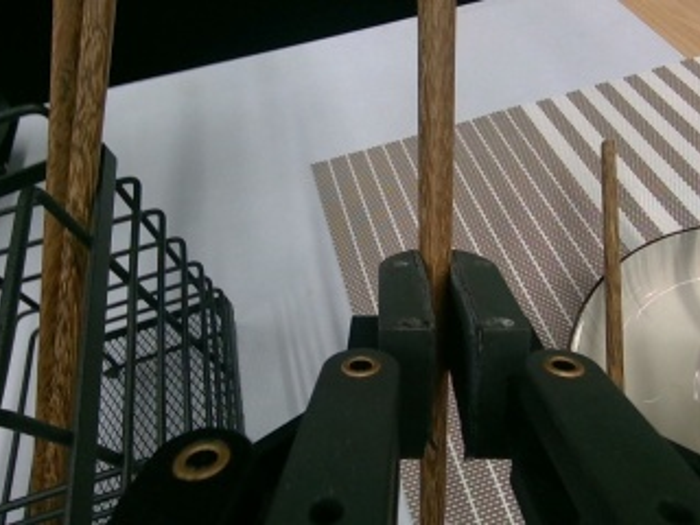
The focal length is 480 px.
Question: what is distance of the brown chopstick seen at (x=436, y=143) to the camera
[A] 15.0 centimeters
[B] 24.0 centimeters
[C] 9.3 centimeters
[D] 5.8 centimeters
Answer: [C] 9.3 centimeters

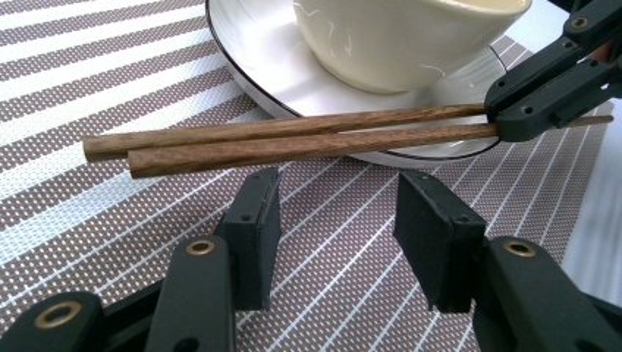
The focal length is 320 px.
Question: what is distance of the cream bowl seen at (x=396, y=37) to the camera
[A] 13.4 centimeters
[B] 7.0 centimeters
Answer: [A] 13.4 centimeters

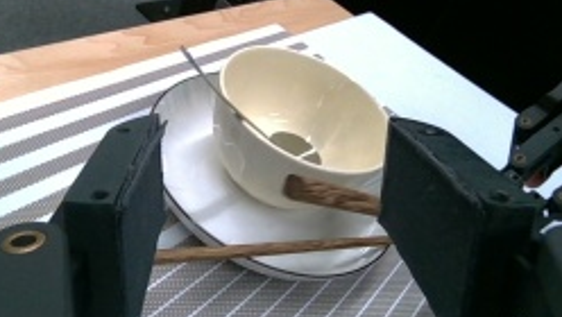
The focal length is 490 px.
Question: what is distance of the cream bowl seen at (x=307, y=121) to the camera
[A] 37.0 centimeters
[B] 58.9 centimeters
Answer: [A] 37.0 centimeters

